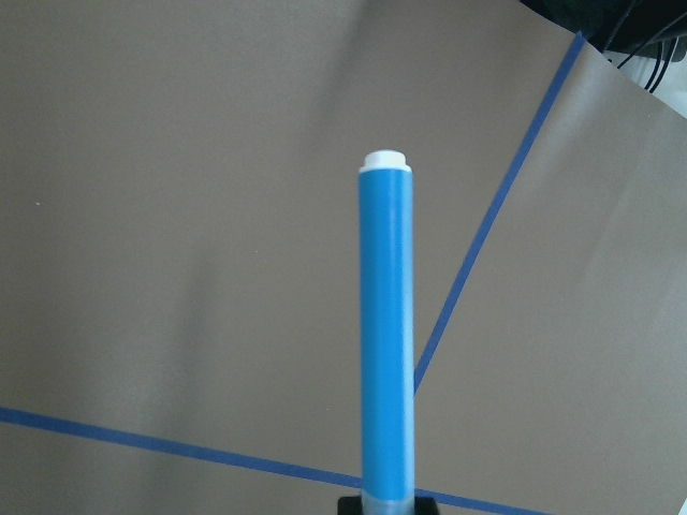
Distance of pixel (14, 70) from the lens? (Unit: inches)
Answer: 10.9 in.
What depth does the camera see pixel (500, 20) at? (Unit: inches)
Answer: 14.0 in.
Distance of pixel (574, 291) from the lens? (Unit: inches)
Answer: 17.3 in.
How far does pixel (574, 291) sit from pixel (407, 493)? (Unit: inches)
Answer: 14.2 in.
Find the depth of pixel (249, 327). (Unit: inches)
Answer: 14.0 in.
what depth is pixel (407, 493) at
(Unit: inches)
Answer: 5.2 in.
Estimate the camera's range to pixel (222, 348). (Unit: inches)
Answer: 13.9 in.
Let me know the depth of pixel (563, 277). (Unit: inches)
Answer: 17.0 in.
